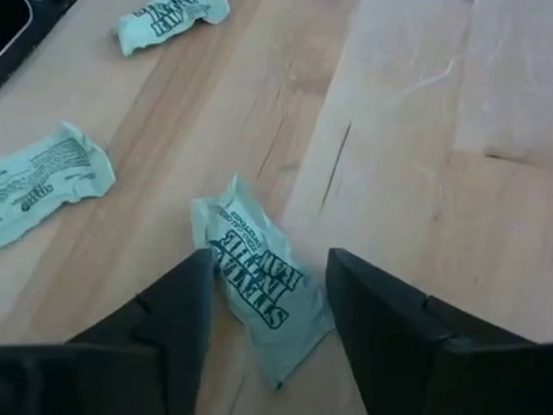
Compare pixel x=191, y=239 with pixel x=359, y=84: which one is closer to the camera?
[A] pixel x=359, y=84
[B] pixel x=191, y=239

[B] pixel x=191, y=239

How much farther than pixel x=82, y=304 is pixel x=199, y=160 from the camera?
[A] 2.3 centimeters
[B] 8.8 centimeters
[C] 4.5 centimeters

[A] 2.3 centimeters

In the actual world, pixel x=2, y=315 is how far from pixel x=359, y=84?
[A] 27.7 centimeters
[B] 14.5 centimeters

[B] 14.5 centimeters

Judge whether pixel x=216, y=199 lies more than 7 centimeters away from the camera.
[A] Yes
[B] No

[A] Yes

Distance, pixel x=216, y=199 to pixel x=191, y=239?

1.5 centimeters

